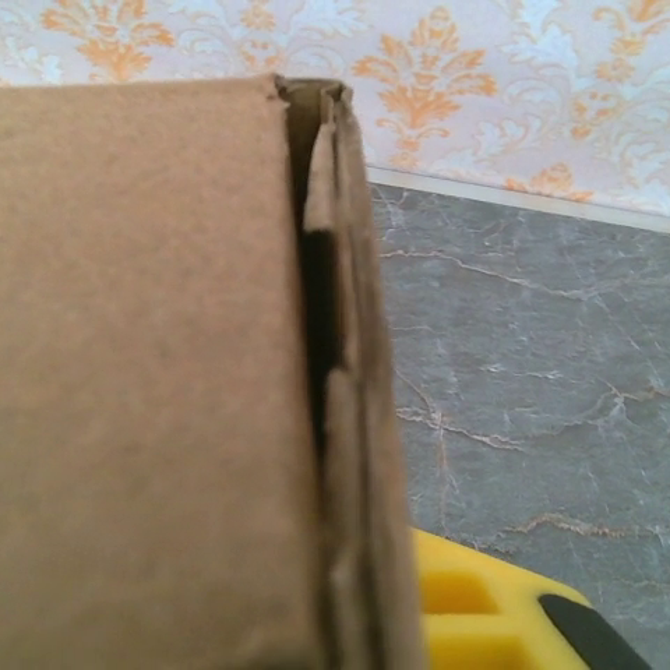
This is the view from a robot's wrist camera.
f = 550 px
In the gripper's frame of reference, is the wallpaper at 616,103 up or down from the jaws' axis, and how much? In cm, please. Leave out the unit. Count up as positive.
6

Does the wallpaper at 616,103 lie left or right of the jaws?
right

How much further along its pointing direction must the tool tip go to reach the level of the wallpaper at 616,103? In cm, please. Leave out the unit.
17

